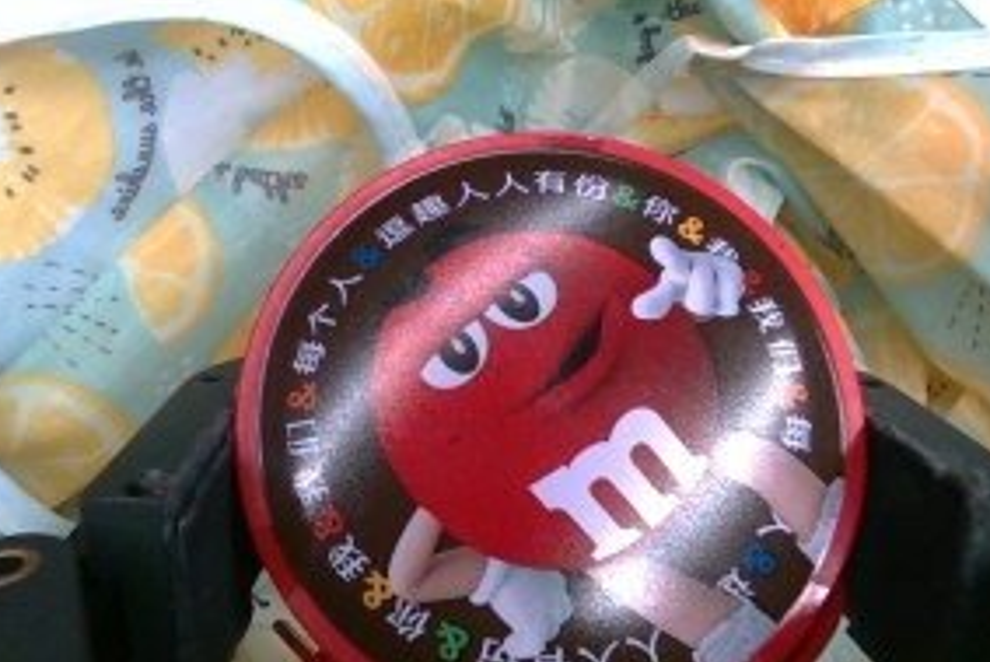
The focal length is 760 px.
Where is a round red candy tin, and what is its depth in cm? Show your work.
Pixel: (550, 418)
Edges: (239, 441), (858, 441)
Span in the image = 858 - 239 = 619 px
Actual span ≈ 6.2 cm
Depth = focal length · actual span / span in the image = 760 · 6.2 / 619 = 7.6 cm
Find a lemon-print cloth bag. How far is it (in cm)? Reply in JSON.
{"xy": [155, 138], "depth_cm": 15.0}
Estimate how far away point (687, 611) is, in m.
0.07
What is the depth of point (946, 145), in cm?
14.3
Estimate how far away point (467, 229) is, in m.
0.08
